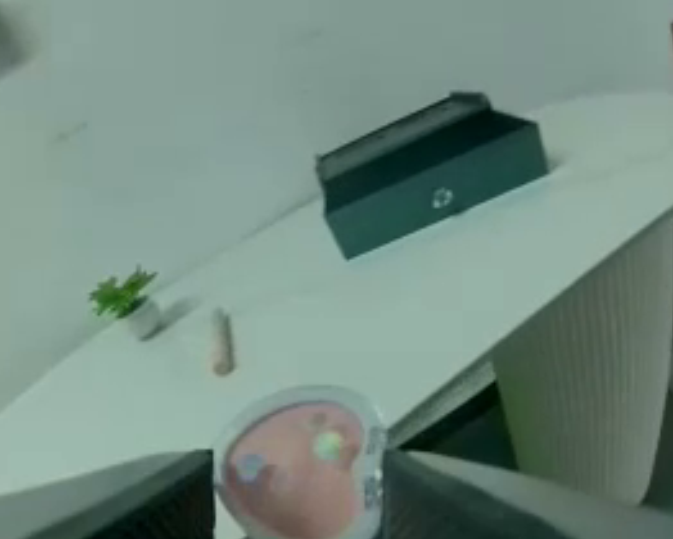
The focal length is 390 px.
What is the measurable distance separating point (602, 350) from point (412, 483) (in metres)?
0.432

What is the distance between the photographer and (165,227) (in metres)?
0.636

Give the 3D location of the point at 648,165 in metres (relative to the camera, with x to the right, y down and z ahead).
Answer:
(0.290, -0.094, 0.305)

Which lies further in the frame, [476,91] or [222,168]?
[476,91]

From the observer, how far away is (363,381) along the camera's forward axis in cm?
25.2

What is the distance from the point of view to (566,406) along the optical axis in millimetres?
503

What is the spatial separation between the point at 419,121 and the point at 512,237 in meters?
0.292

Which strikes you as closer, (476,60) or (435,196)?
(435,196)

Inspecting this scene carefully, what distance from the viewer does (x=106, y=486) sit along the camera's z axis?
0.246 feet

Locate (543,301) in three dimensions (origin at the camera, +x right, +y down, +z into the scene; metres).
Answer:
(0.134, 0.021, 0.239)

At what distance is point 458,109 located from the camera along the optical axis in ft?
1.622

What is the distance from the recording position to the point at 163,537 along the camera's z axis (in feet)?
0.253

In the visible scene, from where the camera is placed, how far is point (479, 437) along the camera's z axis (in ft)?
3.287

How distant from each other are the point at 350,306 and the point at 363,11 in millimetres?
590

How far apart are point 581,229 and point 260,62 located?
562 mm

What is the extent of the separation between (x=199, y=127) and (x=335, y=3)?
0.333m

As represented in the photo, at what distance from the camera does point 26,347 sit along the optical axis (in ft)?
1.970

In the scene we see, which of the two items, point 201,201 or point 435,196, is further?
point 201,201

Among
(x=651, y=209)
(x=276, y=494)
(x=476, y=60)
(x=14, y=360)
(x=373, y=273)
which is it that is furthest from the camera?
(x=476, y=60)

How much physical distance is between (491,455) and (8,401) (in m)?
1.148

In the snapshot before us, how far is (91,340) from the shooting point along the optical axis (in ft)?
1.969

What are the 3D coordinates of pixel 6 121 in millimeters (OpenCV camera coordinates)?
(-545, -249, 489)

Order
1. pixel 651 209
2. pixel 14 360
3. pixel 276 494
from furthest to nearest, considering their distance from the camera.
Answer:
pixel 14 360 > pixel 651 209 > pixel 276 494
